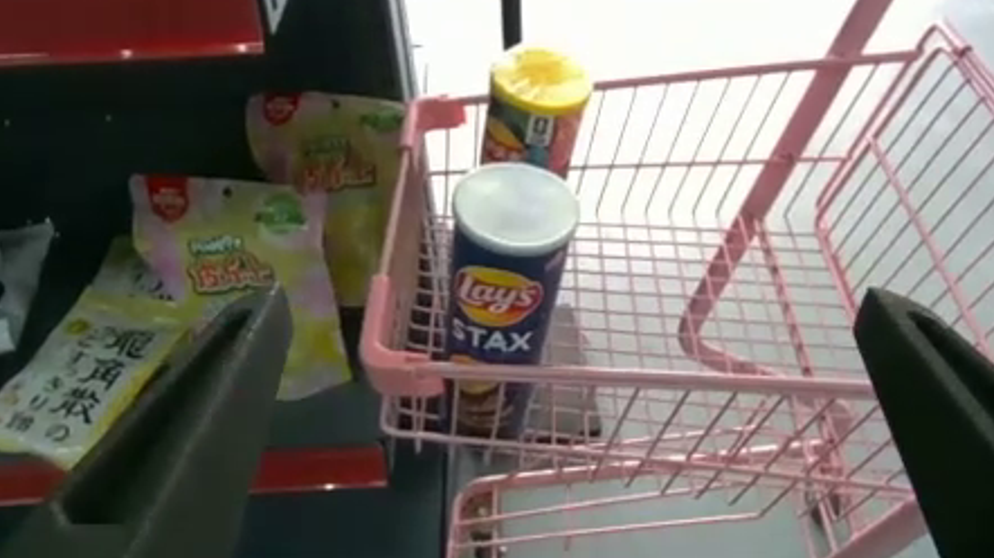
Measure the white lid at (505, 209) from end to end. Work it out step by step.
Actual size ≈ 6.5 cm
Edges: (455, 209), (576, 209)
Size in pixels = 576 - 455 = 121 px
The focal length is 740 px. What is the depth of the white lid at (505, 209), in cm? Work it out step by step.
Depth = focal length * actual size / size in pixels = 740 * 6.5 / 121 = 39.8 cm
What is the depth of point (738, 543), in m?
1.143
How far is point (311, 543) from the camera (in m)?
1.008
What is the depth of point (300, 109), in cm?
69.0
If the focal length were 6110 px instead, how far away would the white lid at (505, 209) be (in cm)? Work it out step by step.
Depth = focal length * actual size / size in pixels = 6110 * 6.5 / 121 = 328.2 cm
